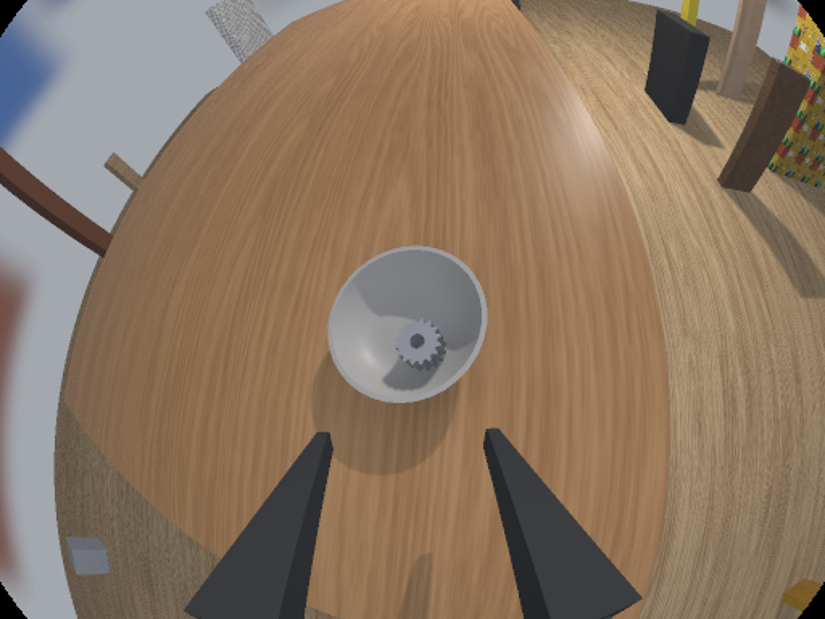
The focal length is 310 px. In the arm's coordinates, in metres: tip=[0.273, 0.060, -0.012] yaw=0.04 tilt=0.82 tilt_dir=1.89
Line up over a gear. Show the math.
Gear: pixel (414, 339)
Going straight down, the gripper lands at: (434, 438)
Gap right in the image: about -0.006 m
Gap up in the image: about 0.056 m
Image right, in the arm's axes = (cos(yaw), sin(yaw)) = (cos(0.04), sin(0.04)) = (0.999, 0.040)
Image up, in the arm's axes = (-sin(yaw), cos(yaw)) = (-0.040, 0.999)
Move = gap right * image right + gap up * image up = -0.006 * (0.999, 0.040) + 0.056 * (-0.040, 0.999) = (-0.008, 0.056) m
Goal = tip + move = (0.273, 0.060) + (-0.008, 0.056) = (0.265, 0.116) m
Length of the move = sqrt((-0.008)^2 + 0.056^2) = 0.057 m
Lined up already (within 0.02 m)? 0.057 >= 0.02, so no
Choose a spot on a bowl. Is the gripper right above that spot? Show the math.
Bowl: pixel (400, 300)
Going straight down, the gripper lands at: (434, 438)
Gap right in the image: about -0.018 m
Gap up in the image: about 0.089 m
Image right, in the arm's axes = (cos(yaw), sin(yaw)) = (cos(0.04), sin(0.04)) = (0.999, 0.040)
Image up, in the arm's axes = (-sin(yaw), cos(yaw)) = (-0.040, 0.999)
Move = gap right * image right + gap up * image up = -0.018 * (0.999, 0.040) + 0.089 * (-0.040, 0.999) = (-0.022, 0.088) m
Goal = tip + move = (0.273, 0.060) + (-0.022, 0.088) = (0.251, 0.148) m
Length of the move = sqrt((-0.022)^2 + 0.088^2) = 0.091 m
Lined up (within 0.02 m)? 0.091 >= 0.02, so no
